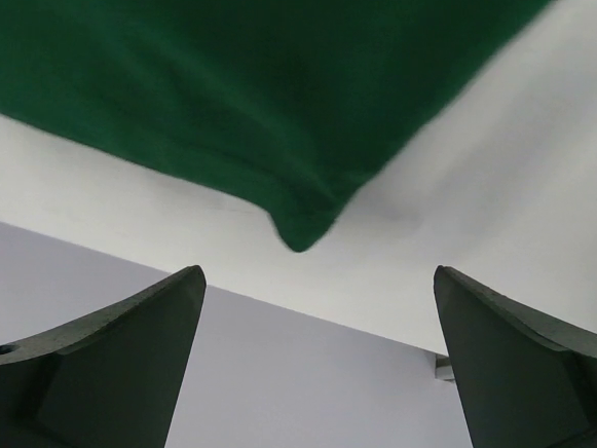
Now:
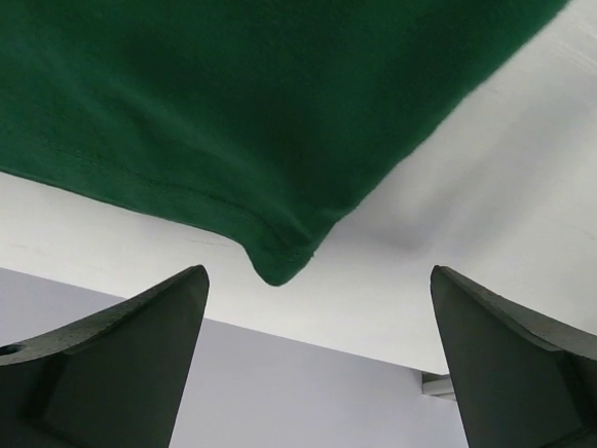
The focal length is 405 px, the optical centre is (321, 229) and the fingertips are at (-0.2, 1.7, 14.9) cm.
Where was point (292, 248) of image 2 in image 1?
[314, 213]
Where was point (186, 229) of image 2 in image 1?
[212, 194]
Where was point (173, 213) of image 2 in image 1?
[200, 176]
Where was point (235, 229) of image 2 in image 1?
[260, 194]
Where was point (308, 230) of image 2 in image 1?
[332, 193]
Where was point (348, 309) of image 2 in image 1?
[363, 284]
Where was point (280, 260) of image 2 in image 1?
[302, 225]
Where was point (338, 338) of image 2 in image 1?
[352, 314]
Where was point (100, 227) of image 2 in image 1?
[128, 191]
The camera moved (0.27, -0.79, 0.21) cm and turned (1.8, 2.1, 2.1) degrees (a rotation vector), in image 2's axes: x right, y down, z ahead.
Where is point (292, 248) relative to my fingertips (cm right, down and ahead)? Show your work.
In image 1: (314, 213)
Lens distortion: small
With the camera's turn undone = (314, 213) rotated by (-1.8, -2.1, -2.1) degrees = (299, 226)
Parallax in y = 226 - 248 = -22 px
Pixels from centre = 226 - 229 = -3 px
Depth = (focal length * move down - pixels from centre * move ahead) / parallax = (405 * (-0.79) - (-3) * 0.21) / (-22) = (-319.95 - (-0.63)) / (-22) = -319.32 / (-22) = 14.5 cm
Right of the camera = (x - centre x) * depth / focal length = (292 - 321) * 14.5 / 405 = -1.0 cm
Down from the camera = (y - centre y) * depth / focal length = (248 - 229) * 14.5 / 405 = 0.7 cm
Offset = (right, down, depth) - fingertips = (-1.0, 0.7, 14.5) - (-0.2, 1.7, 14.9) = (-0.8, -1.0, -0.4) cm
Would the fingertips close on that exact spot? maybe
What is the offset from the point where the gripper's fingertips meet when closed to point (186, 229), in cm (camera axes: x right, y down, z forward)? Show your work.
In image 1: (212, 194)
Lens distortion: small
With the camera's turn undone = (212, 194) rotated by (-1.8, -2.1, -2.1) degrees = (195, 211)
Parallax in y = 211 - 229 = -18 px
Pixels from centre = 211 - 229 = -18 px
Depth = (focal length * move down - pixels from centre * move ahead) / parallax = (405 * (-0.79) - (-18) * 0.21) / (-18) = (-319.95 - (-3.78)) / (-18) = -316.17 / (-18) = 17.6 cm
Right of the camera = (x - centre x) * depth / focal length = (186 - 321) * 17.6 / 405 = -5.9 cm
Down from the camera = (y - centre y) * depth / focal length = (229 - 229) * 17.6 / 405 = 0.0 cm
Offset = (right, down, depth) - fingertips = (-5.9, 0.0, 17.6) - (-0.2, 1.7, 14.9) = (-5.7, -1.7, 2.7) cm
Would the fingertips close on that exact spot? no
